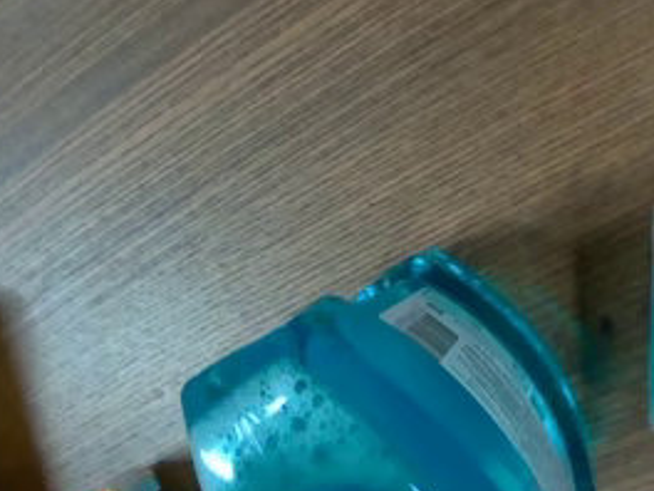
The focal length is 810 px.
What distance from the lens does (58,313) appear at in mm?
271

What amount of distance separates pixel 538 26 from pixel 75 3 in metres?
0.15

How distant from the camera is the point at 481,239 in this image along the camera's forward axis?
22.3 cm

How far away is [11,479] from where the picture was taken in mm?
282

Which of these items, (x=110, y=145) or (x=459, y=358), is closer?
(x=459, y=358)

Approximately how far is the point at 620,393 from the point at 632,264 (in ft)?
0.12

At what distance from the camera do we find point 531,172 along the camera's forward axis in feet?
0.71

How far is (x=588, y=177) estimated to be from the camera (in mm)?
213

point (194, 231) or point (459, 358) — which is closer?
point (459, 358)

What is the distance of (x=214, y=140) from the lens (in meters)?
0.25

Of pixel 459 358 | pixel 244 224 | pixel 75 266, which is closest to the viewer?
pixel 459 358

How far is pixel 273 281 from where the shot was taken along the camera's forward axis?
244mm

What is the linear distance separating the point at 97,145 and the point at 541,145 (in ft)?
0.46

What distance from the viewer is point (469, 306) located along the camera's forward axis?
172mm

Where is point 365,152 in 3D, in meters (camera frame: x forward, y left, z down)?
(0.232, -0.011, -0.027)

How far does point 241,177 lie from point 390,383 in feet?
0.49

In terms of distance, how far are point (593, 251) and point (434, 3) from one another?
8.1 cm

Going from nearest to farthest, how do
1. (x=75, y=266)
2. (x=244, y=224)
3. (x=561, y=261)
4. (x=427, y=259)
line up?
(x=427, y=259)
(x=561, y=261)
(x=244, y=224)
(x=75, y=266)

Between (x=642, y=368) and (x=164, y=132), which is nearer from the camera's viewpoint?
(x=642, y=368)

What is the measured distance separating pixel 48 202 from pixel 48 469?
92 mm

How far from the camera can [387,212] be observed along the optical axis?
23.2 centimetres

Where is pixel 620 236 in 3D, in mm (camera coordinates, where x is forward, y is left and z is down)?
(211, -78, -2)

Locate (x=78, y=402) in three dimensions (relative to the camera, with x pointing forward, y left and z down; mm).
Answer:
(271, 83, 53)
